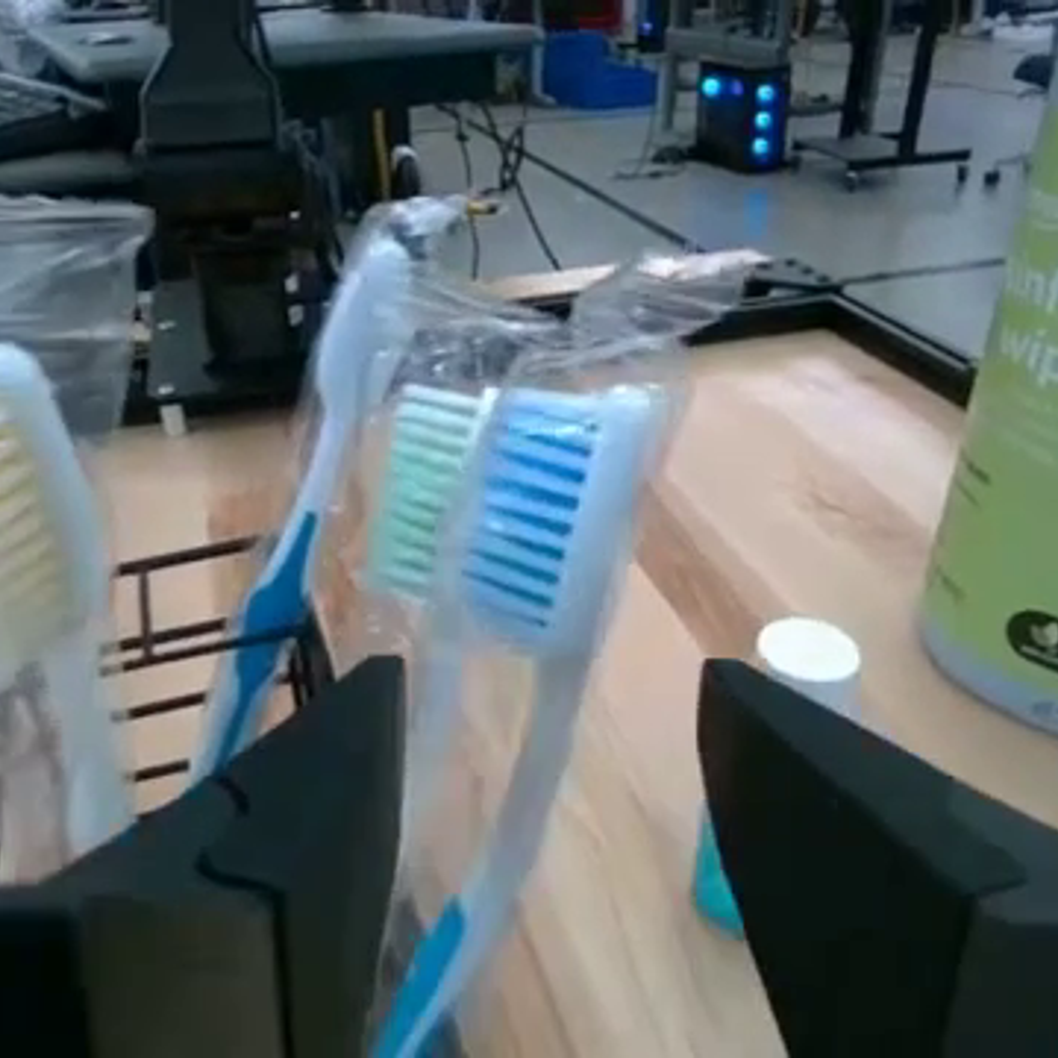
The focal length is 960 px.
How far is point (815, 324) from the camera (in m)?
0.625
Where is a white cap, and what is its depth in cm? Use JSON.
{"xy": [803, 648], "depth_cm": 21.3}
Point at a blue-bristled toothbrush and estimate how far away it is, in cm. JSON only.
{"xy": [568, 442], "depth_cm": 9.5}
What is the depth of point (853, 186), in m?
4.414
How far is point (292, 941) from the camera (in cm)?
6.2
